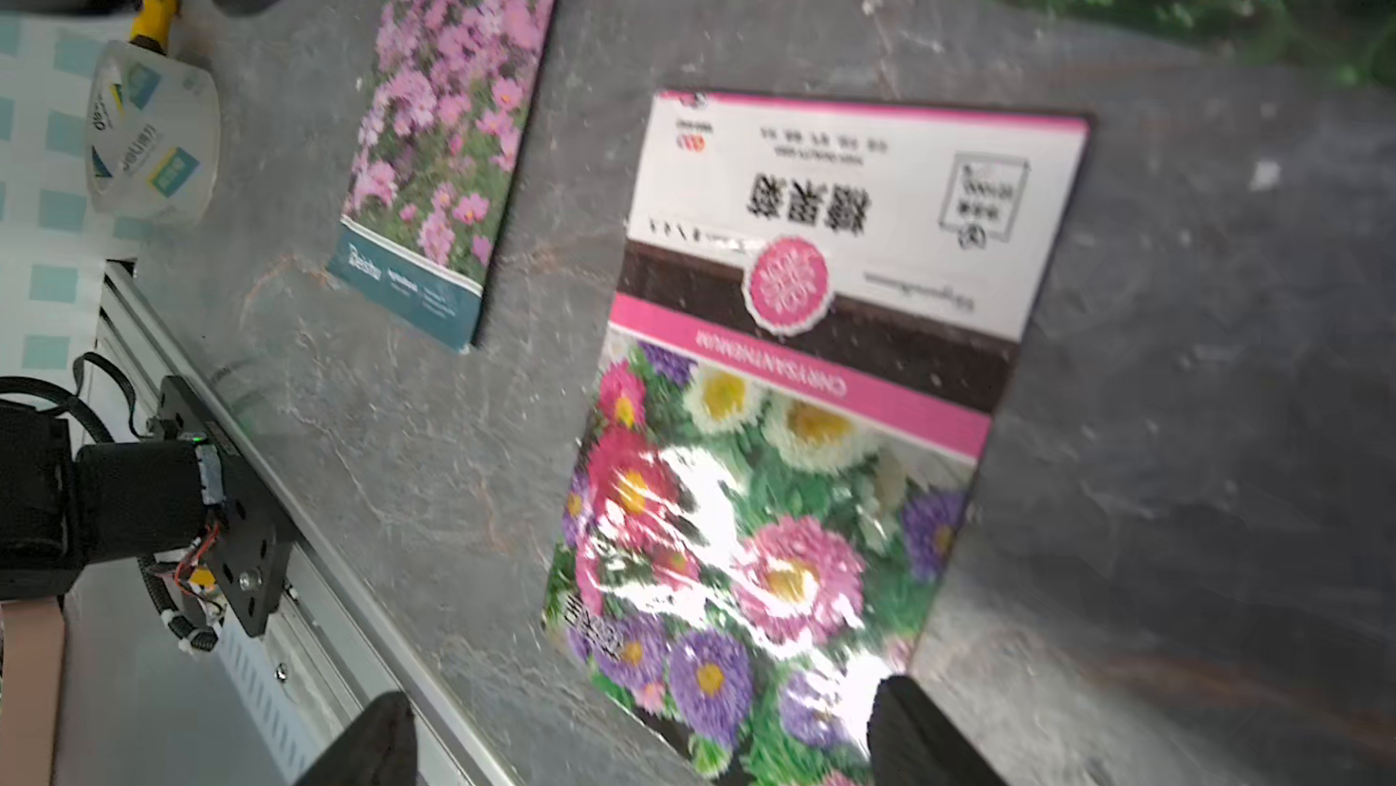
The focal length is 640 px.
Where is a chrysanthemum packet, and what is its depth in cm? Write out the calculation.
Location: (839, 236)
Endpoints: (667, 741), (875, 106)
Span in pixels = sqrt((875 - 667)**2 + (741 - 106)**2) = 668 px
Real span ~ 17.4 cm
Distance from the camera = focal length * real span / span in pixels = 640 * 17.4 / 668 = 16.7 cm
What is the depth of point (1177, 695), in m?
0.121
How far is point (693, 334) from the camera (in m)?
0.189
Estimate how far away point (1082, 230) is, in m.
0.131
